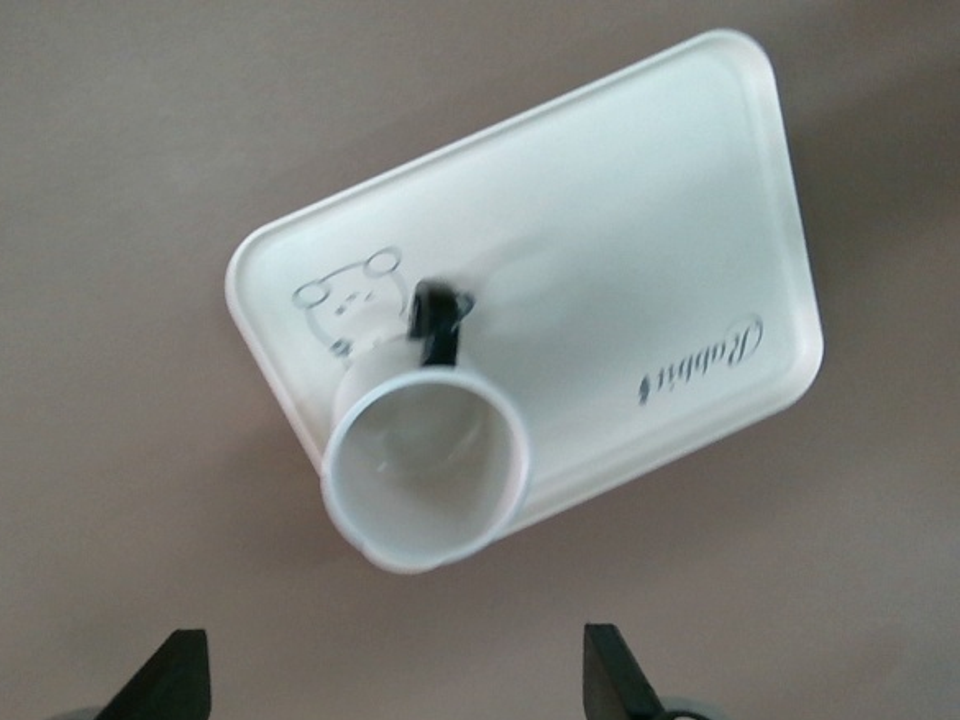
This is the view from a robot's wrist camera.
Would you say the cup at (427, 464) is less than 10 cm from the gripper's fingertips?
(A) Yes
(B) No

(B)

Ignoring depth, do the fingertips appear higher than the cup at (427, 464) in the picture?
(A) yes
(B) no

(B)

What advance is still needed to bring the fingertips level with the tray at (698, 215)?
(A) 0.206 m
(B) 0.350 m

(A)

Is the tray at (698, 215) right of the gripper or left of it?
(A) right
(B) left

(A)

